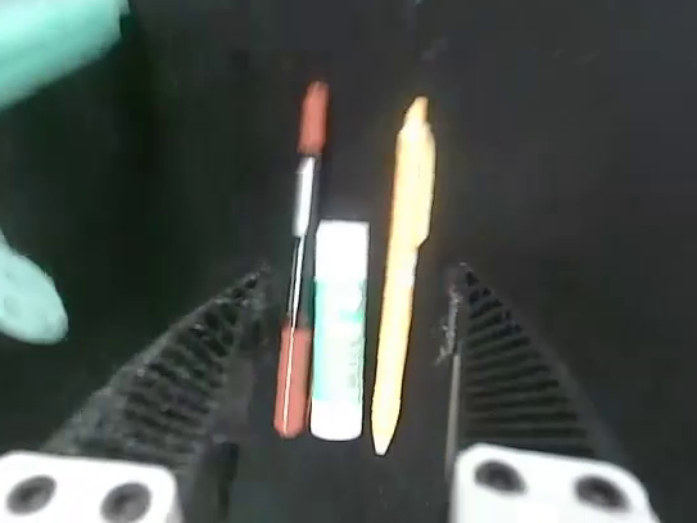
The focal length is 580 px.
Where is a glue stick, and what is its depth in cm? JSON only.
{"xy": [339, 332], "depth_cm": 22.3}
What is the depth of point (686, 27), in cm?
26.4
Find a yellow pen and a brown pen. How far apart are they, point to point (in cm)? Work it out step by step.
Yellow pen: pixel (399, 267), depth ~ 23.4 cm
Brown pen: pixel (301, 255), depth ~ 23.0 cm
Offset in the image plane ~ 4.0 cm
Depth offset = 23.4 - 23.0 = 0.4 cm
Straight-line distance = sqrt(offset in the image plane**2 + depth offset**2) = sqrt(4.0**2 + 0.4**2) = 4.0 cm
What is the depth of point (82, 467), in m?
0.076
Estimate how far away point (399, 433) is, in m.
0.233
